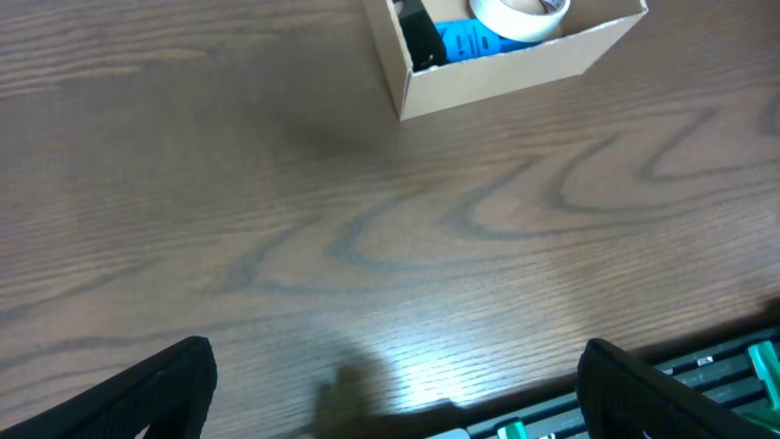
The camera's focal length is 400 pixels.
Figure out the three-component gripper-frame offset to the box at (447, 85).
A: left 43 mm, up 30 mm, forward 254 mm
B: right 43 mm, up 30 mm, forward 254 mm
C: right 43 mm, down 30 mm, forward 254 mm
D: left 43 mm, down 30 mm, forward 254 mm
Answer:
B
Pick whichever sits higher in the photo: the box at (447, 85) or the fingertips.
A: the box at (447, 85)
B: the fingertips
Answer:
A
